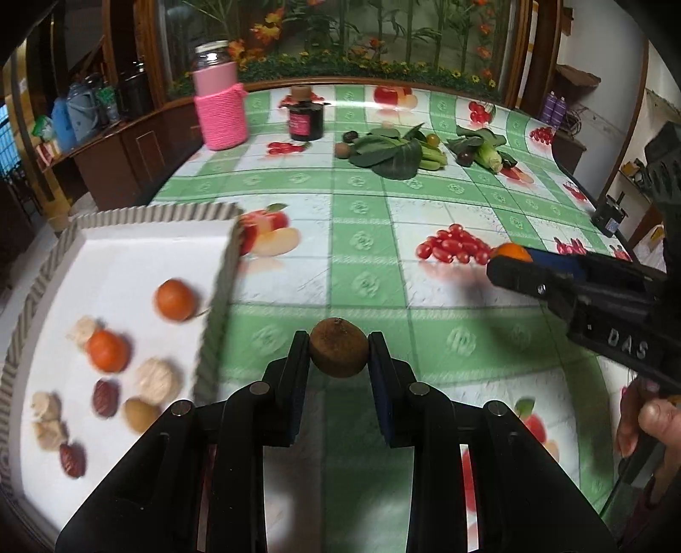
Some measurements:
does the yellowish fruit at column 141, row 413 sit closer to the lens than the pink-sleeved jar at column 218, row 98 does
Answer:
yes
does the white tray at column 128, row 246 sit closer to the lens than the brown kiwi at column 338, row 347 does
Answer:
no
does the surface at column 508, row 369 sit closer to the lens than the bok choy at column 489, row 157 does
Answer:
yes
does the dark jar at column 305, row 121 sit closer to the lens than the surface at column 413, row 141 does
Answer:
no
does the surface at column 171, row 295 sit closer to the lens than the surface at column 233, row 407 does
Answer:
no
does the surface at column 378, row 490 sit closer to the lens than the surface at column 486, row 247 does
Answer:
yes
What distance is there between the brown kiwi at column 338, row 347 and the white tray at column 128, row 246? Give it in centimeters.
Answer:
24.3
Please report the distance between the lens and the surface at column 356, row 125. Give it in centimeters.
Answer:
42.8
